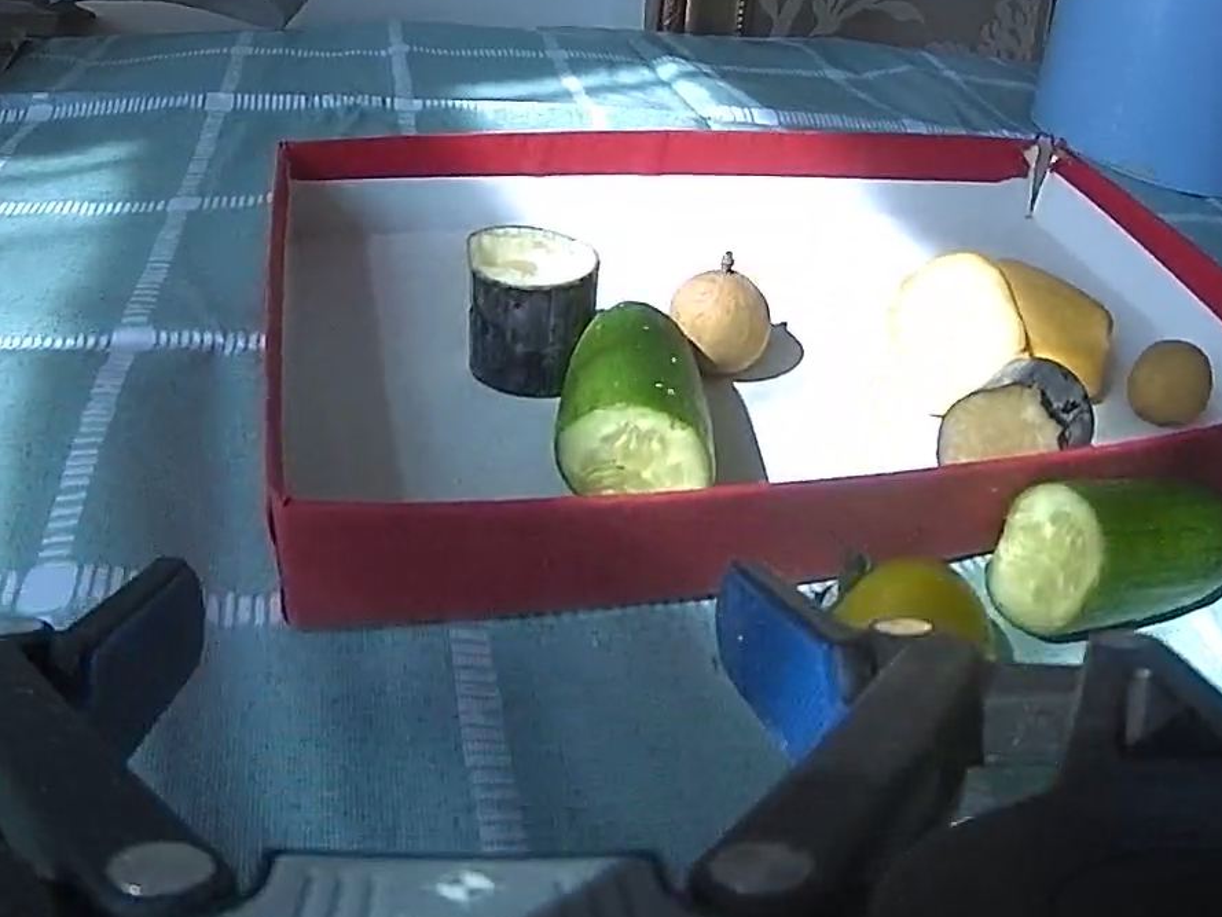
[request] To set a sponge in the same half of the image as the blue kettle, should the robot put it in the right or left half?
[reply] Right
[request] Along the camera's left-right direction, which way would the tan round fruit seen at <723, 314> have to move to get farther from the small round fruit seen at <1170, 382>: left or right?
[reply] Left
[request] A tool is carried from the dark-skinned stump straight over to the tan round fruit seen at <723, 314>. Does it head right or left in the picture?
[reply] Right
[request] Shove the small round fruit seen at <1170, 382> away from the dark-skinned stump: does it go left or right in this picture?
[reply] Right
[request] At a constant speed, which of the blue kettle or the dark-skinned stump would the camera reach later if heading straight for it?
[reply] The blue kettle
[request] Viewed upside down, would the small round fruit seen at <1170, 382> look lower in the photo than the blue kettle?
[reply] No
